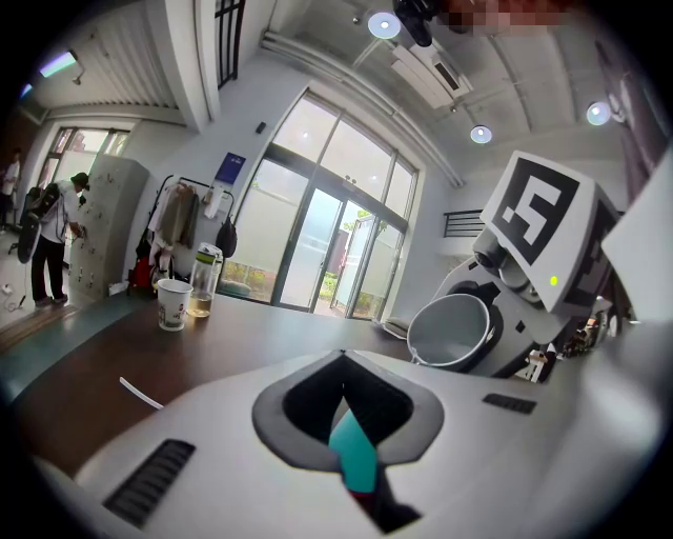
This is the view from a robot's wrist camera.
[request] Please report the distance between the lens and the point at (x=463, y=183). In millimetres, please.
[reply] About 3643 millimetres.
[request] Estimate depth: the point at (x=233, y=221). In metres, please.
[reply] Its depth is about 2.075 metres.
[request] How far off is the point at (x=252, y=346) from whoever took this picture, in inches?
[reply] Estimated at 11.3 inches.
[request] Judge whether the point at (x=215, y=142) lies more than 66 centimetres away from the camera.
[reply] Yep
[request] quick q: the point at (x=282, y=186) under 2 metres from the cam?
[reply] Nope
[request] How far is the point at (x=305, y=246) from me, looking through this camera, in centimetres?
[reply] Roughly 267.1 centimetres.
